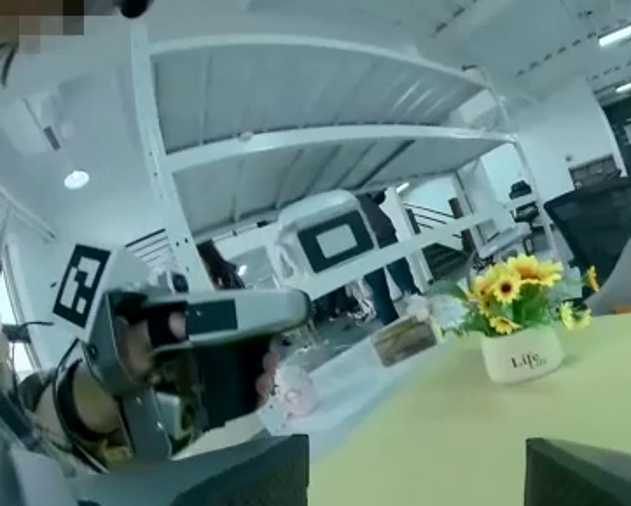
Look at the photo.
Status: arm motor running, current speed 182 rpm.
<question>Who's closer to the camera, point column 526, row 282 or point column 404, row 328? Reply in plain English.</question>
<answer>Going with point column 526, row 282.</answer>
<question>Along the viewing direction, how far away is point column 315, row 135? Reply in plain English.</question>
<answer>Maybe 84.2 cm.</answer>
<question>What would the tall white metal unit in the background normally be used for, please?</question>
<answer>It is normally used for storing things on its shelves.</answer>
<question>How far into the scene is the flower pot seen at column 521, row 351, counting from the camera? Reply in plain English.</question>
<answer>Its depth is about 26.1 cm.</answer>
<question>Where along the depth axis is point column 413, row 77, counting from the camera? Reply in plain English.</question>
<answer>132.7 cm or so.</answer>
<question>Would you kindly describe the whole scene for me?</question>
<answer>A pale yellow-green table holds a white pot of yellow flowers, and on the left a hand is holding a gripper-like device with a black and white marker. Behind it stand a large white shelving unit and at least one person in dark clothes. The setting is a bright indoor room with white walls and ceiling lights.</answer>
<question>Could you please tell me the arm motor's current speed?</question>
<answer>182 rpm.</answer>
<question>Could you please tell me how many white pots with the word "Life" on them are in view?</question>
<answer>Just one.</answer>
